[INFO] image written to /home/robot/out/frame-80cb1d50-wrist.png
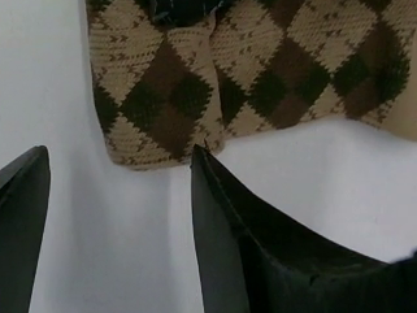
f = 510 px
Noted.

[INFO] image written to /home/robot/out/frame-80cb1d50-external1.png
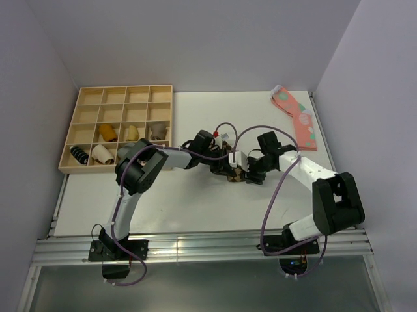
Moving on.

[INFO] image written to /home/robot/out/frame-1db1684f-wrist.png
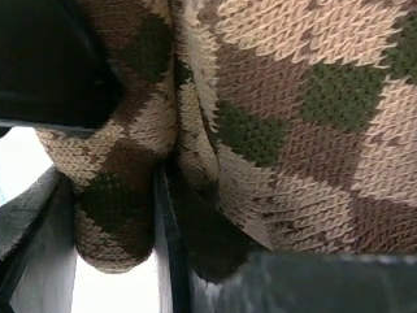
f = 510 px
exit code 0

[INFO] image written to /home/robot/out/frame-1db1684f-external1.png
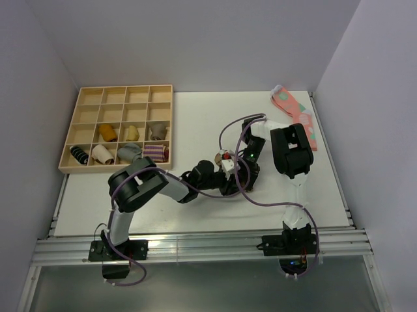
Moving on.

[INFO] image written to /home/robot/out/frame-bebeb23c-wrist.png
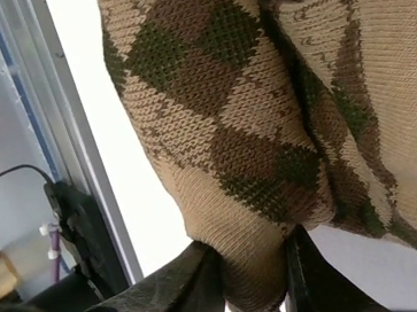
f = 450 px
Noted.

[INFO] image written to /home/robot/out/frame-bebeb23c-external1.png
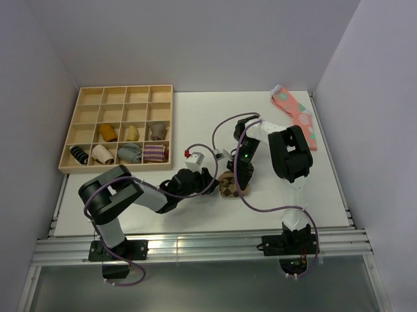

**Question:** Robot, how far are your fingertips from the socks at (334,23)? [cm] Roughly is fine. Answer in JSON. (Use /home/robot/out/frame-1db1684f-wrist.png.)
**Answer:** {"value_cm": 9}

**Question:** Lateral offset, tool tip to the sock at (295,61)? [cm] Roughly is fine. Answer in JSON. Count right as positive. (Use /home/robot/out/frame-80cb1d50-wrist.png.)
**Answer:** {"right_cm": 6}

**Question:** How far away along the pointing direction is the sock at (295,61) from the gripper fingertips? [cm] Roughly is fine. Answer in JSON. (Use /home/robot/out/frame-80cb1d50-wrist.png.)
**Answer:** {"value_cm": 4}

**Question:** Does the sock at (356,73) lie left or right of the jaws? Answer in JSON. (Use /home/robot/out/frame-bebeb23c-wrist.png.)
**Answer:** {"value": "right"}

